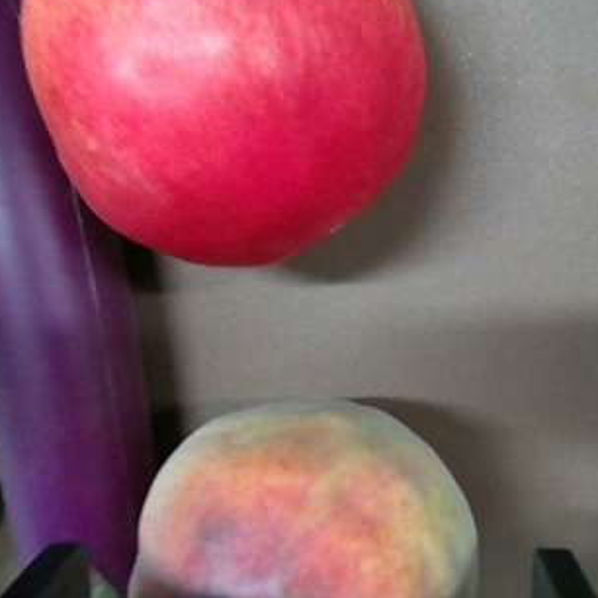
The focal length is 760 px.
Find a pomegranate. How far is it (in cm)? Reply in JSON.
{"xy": [225, 42], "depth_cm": 12.0}
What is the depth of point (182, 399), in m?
0.203
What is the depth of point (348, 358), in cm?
19.1
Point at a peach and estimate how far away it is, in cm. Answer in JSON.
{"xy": [307, 520], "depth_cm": 13.6}
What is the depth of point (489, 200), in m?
0.179
